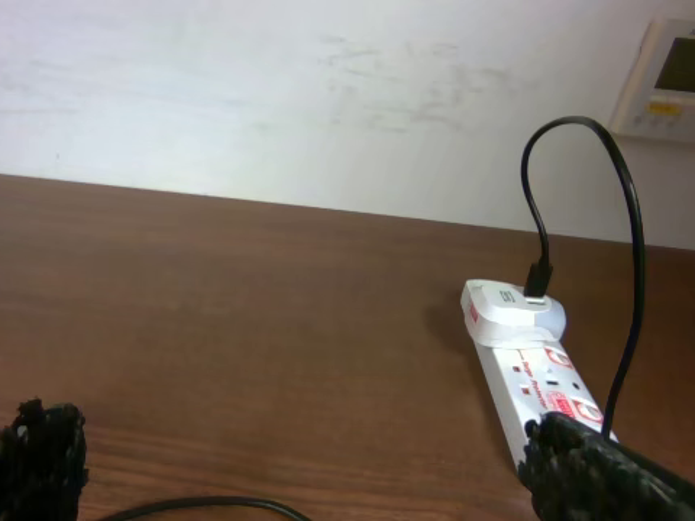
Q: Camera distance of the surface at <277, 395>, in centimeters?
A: Roughly 33.0 centimeters
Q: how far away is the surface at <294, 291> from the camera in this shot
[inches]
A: Roughly 17.6 inches
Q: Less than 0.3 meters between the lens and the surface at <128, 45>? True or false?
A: False
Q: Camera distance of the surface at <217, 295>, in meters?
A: Roughly 0.425 meters
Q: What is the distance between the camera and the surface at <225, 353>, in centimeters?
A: Roughly 35.9 centimeters
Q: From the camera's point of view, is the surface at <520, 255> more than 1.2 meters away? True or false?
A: False
